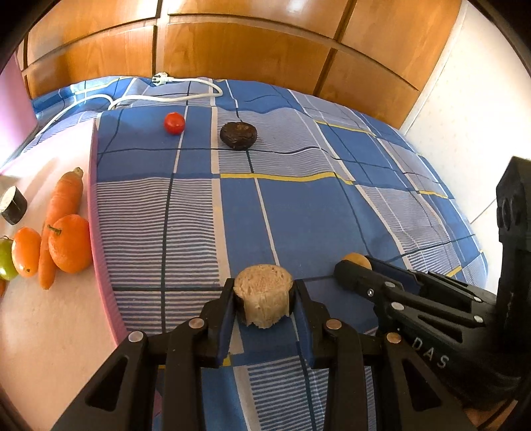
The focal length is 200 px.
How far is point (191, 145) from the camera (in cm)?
20.2
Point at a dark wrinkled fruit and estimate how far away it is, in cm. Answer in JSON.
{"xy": [240, 135], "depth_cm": 20.2}
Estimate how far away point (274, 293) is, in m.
0.097
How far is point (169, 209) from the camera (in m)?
0.149
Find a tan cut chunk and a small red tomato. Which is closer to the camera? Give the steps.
Tan cut chunk: at (262, 286), depth ≈ 10.0 cm
Small red tomato: at (174, 121), depth ≈ 19.6 cm
Depths: 10.0 < 19.6
Answer: tan cut chunk
